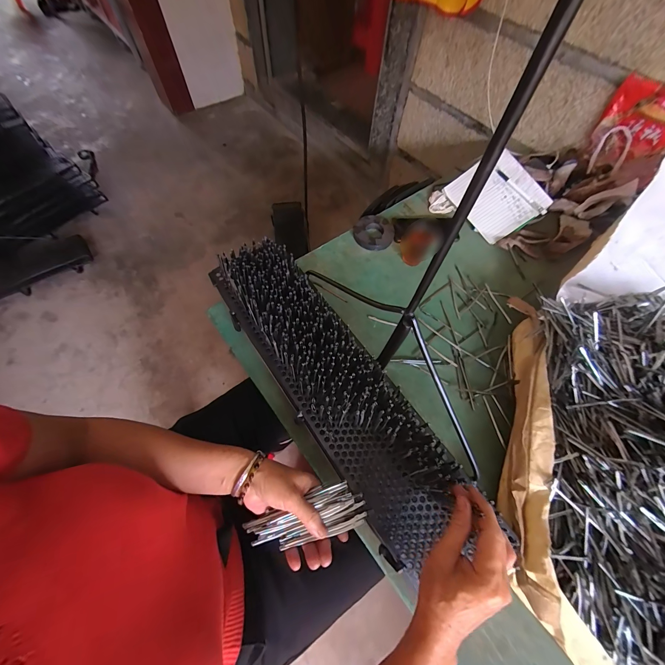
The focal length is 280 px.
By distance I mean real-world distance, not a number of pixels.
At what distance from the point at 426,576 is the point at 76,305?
165.9cm

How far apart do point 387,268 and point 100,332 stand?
4.191 feet

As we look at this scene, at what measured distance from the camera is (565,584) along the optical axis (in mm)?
392

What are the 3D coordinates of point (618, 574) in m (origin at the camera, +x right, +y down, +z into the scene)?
(0.371, 0.314, 0.366)

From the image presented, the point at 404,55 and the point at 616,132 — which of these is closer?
the point at 616,132

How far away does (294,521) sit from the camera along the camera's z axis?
34.1 cm

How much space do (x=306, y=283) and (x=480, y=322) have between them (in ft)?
1.25

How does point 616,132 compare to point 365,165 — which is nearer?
point 616,132

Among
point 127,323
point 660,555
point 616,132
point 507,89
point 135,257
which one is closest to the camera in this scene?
point 660,555

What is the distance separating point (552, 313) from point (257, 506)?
0.58 metres

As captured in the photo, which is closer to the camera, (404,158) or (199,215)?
(404,158)

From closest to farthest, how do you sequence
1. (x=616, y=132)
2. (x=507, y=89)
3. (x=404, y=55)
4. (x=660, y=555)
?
(x=660, y=555)
(x=616, y=132)
(x=507, y=89)
(x=404, y=55)

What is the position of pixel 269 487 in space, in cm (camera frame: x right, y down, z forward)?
(-7.5, 18.5, 33.4)

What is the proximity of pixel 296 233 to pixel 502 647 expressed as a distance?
154.4cm

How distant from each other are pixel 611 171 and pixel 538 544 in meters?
0.92

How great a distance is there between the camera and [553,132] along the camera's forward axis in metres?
0.82

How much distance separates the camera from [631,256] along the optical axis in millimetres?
634

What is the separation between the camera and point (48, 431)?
11.13 inches

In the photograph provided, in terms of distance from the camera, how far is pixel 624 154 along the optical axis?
0.72 metres

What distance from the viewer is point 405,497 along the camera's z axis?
379mm

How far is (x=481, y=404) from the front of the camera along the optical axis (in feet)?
1.70

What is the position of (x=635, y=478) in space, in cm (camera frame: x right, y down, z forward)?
(39.8, 19.1, 37.0)

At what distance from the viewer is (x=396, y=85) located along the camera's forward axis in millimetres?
1136
